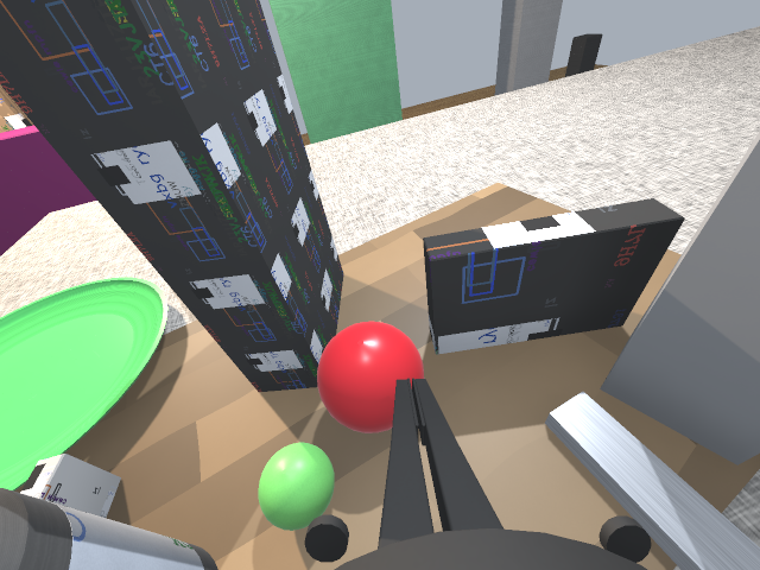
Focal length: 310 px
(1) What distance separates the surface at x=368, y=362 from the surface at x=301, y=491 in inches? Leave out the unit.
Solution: 2.7
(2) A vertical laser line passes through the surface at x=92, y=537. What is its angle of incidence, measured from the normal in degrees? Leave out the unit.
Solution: 90
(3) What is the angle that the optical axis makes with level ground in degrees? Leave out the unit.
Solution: 42
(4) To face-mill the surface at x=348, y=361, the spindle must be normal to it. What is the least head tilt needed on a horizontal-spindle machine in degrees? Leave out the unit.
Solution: 68
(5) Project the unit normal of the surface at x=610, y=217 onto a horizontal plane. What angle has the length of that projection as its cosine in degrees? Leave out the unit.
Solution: 90
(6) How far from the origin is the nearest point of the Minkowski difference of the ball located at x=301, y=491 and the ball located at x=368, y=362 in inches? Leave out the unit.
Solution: 0.7
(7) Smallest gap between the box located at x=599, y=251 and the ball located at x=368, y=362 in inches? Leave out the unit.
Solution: 0.8
